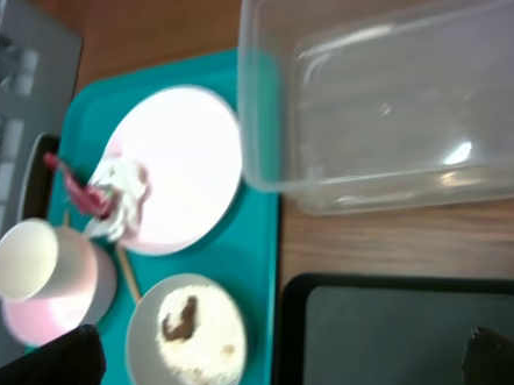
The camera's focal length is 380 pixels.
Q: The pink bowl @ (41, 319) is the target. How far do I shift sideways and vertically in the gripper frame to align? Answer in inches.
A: 10.3 in left, 8.1 in down.
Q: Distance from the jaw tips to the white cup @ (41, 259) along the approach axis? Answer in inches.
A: Approximately 9.1 in.
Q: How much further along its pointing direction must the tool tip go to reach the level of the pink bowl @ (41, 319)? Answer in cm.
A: Approximately 24.3 cm.
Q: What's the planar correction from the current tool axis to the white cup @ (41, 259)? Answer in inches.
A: 9.1 in left, 4.8 in down.
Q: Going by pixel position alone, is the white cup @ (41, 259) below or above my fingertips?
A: Above.
